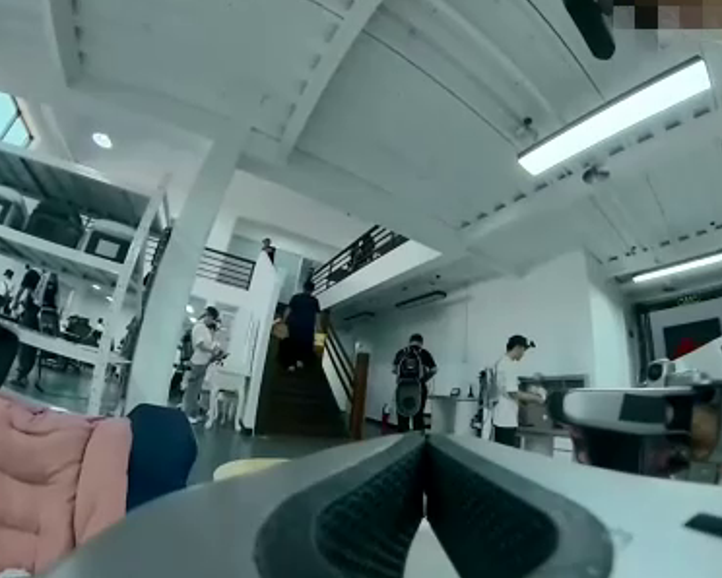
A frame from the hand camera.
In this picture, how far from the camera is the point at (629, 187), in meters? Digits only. 1.894
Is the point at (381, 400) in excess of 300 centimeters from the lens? Yes
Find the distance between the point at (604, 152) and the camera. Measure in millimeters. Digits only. 1688
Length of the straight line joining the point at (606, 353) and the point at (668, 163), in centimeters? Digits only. 224.9
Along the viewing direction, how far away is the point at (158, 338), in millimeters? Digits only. 1666
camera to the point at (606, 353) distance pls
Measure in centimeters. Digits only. 267.9
